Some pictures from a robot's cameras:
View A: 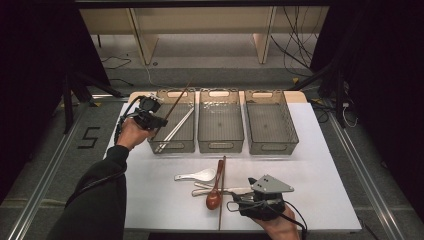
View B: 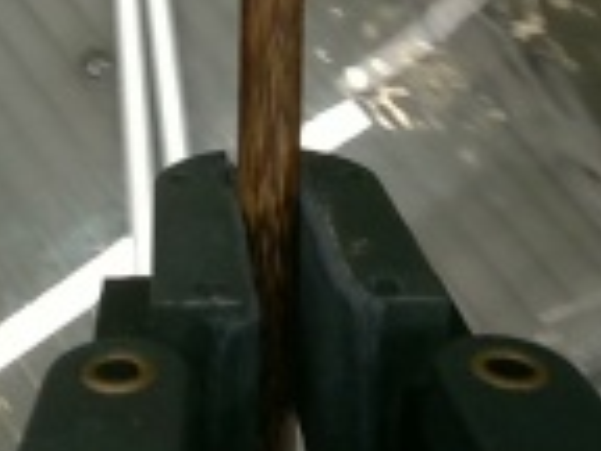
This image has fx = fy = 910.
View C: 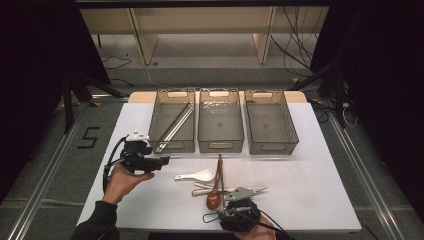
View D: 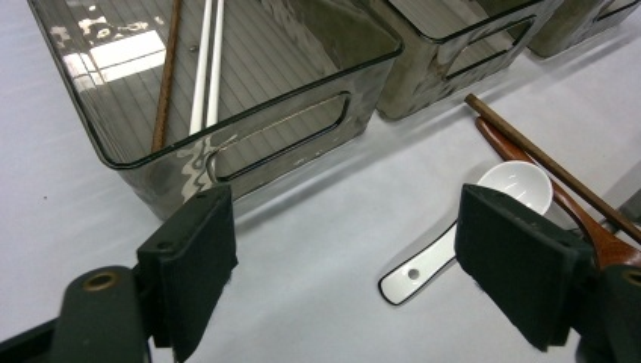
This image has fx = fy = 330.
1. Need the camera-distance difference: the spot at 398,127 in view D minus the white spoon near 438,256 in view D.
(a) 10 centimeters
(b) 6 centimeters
(b)
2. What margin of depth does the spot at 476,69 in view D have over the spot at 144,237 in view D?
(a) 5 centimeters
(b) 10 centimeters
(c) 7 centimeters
(c)
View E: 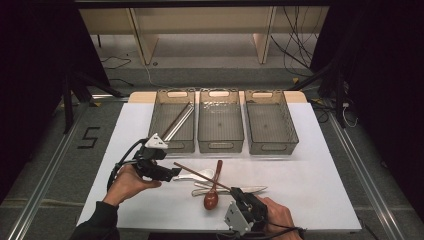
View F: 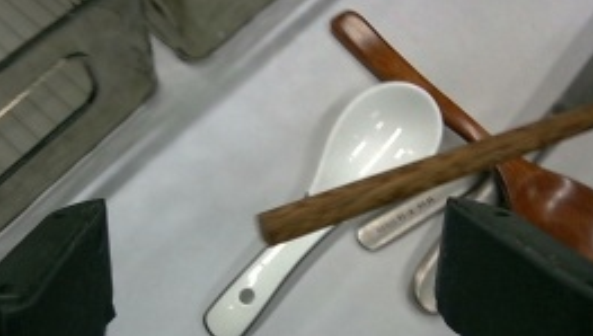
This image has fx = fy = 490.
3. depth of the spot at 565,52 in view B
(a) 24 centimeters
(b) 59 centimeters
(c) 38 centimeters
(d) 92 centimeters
(a)
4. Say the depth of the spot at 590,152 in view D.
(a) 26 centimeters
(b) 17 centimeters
(a)
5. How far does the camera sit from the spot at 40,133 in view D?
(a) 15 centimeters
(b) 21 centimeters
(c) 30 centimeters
(b)
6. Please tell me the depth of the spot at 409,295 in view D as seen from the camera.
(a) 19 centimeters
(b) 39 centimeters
(a)
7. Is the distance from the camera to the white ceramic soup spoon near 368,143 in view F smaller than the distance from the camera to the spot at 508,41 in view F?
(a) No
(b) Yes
(b)
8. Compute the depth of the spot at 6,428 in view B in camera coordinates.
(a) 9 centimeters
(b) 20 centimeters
(b)
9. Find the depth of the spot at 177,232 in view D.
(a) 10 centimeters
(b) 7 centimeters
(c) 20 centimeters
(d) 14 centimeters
(b)
